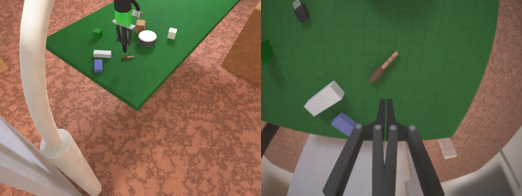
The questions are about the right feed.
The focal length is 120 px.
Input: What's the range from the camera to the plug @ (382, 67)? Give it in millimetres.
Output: It's 153 mm away.
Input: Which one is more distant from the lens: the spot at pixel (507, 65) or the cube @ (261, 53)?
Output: The spot at pixel (507, 65), it's more distant.
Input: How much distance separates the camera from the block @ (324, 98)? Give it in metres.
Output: It's 0.162 m away.
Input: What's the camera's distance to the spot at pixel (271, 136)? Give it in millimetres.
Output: About 1115 mm.
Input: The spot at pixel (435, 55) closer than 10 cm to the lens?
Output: Nope.
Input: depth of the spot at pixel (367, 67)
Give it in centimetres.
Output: Roughly 16.0 cm.
